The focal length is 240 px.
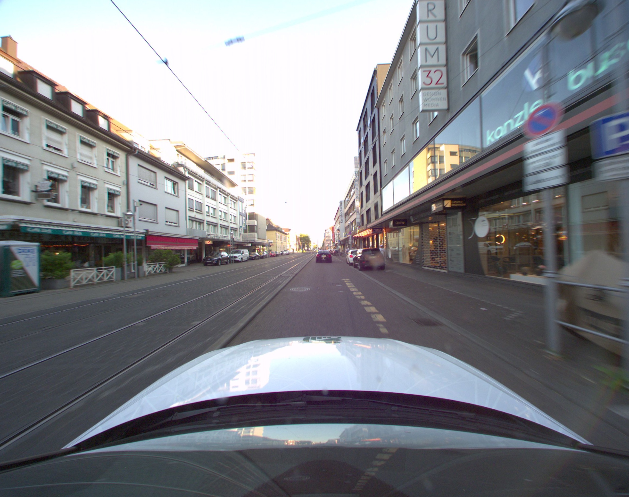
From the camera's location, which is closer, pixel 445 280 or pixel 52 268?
pixel 445 280

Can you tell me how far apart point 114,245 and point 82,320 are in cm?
1842

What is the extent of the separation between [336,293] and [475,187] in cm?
626

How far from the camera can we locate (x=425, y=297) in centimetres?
706

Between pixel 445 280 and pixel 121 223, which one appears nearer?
pixel 445 280

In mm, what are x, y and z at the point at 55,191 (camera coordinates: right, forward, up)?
(-15417, 13769, 3237)

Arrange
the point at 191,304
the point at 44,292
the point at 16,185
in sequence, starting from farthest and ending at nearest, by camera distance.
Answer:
the point at 16,185 → the point at 44,292 → the point at 191,304

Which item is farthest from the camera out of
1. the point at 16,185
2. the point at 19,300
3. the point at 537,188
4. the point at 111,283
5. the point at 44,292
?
the point at 16,185

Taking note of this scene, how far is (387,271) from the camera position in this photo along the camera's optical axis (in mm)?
14965

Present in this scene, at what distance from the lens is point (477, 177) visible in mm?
7251

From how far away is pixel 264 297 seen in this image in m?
7.27

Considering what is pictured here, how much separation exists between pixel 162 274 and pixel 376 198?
22.0 m

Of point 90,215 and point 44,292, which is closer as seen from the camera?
point 44,292

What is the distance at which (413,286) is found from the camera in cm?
903

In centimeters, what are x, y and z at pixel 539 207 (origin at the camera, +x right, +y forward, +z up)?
(1006, 1074, 180)

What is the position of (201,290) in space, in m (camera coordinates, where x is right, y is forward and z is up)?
(-4.45, 8.93, -1.64)

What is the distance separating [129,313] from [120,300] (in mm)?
2688

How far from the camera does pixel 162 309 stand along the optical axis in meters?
6.17

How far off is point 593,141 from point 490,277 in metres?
7.97

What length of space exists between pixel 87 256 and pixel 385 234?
2642 cm

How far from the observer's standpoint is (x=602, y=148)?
251 centimetres

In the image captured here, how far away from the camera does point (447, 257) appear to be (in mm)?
12315

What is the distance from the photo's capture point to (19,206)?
12.8 m
